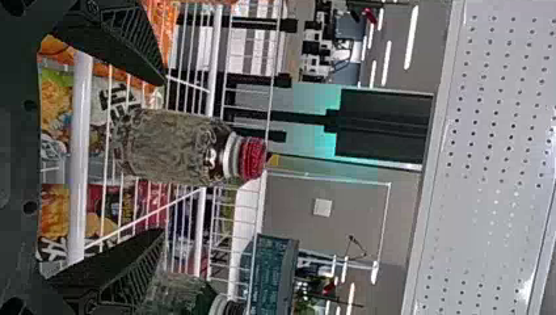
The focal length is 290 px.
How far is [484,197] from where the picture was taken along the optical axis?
1.347ft

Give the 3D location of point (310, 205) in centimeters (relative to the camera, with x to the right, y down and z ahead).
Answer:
(24.1, 37.0, 214.9)

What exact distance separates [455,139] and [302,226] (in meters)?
1.851

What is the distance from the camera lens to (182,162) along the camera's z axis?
0.233 metres

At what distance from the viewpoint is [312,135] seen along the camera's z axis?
6.954ft

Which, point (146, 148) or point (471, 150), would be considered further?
point (471, 150)

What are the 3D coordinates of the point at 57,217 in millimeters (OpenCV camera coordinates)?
(-331, 91, 420)

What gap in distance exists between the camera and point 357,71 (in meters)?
8.588

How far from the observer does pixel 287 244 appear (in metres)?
1.450

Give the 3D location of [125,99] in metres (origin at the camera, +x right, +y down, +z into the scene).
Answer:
(-0.230, -0.086, 0.425)

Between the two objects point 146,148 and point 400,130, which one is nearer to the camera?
point 146,148

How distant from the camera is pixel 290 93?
2.140 m

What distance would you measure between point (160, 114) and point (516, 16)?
1.551 ft

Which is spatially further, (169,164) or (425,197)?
(425,197)

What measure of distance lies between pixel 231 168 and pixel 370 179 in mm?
1966

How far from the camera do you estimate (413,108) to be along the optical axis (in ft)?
4.341

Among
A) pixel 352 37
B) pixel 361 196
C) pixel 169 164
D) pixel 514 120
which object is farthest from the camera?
pixel 352 37

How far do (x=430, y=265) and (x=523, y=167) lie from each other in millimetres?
193

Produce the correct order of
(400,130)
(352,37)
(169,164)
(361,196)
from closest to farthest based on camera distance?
(169,164) → (400,130) → (361,196) → (352,37)

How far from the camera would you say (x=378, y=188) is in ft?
6.678

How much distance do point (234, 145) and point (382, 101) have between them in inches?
49.76

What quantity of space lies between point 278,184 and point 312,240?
0.500 meters

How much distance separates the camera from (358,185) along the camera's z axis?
2.063m
